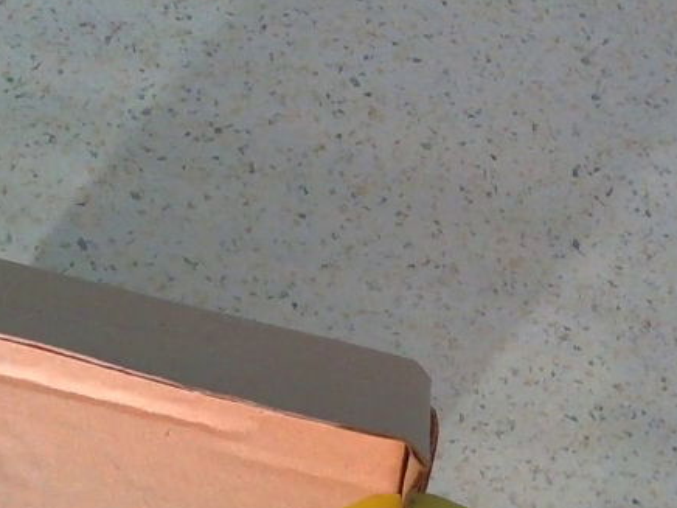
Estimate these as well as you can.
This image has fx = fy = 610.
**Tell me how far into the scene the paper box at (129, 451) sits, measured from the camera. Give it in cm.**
12.1 cm

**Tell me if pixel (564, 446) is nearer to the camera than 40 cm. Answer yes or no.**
yes

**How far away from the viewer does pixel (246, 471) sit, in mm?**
117 mm

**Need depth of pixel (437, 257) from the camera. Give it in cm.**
23.6 cm

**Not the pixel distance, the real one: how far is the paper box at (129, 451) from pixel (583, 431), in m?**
0.166 m

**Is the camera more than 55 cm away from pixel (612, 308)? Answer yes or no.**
no

